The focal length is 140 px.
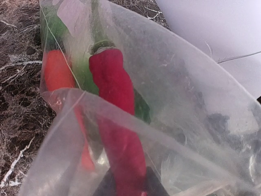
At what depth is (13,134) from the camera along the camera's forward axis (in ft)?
0.506

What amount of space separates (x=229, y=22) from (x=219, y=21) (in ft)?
0.142

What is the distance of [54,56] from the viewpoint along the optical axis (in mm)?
203

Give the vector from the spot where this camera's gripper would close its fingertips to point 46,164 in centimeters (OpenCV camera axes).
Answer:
(-12.9, 5.0, 8.6)

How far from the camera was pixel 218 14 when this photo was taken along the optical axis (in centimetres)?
39.8

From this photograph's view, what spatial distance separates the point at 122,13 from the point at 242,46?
472mm

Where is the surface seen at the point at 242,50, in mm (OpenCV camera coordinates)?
(458, -192, 399)

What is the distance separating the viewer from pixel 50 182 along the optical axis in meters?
0.172

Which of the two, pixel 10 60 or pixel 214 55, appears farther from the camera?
pixel 214 55

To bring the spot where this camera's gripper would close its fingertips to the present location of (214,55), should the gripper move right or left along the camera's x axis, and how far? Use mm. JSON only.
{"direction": "right", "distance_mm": 367}

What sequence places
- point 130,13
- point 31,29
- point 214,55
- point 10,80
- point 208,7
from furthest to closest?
point 214,55, point 208,7, point 130,13, point 31,29, point 10,80

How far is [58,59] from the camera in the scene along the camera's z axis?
20.5 cm

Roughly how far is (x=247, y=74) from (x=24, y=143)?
721 millimetres

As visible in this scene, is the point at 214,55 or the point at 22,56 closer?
the point at 22,56

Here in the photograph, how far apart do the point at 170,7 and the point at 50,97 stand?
1.955ft

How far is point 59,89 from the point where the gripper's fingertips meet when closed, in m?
0.168

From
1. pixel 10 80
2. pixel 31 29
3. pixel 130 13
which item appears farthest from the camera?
pixel 130 13

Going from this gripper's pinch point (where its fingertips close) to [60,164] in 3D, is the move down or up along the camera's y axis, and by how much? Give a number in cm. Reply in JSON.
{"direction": "down", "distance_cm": 5.1}

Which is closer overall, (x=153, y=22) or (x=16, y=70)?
(x=16, y=70)

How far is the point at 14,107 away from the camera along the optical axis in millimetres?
161

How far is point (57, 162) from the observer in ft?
0.617

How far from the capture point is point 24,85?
0.174 metres

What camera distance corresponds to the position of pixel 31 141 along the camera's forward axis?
171 mm

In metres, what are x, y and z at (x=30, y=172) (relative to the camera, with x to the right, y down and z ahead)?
(-0.150, 0.114, 0.159)

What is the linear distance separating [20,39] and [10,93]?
0.091 m

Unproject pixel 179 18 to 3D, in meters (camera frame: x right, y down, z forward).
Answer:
(0.228, -0.350, 0.512)

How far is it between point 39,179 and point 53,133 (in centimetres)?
8.1
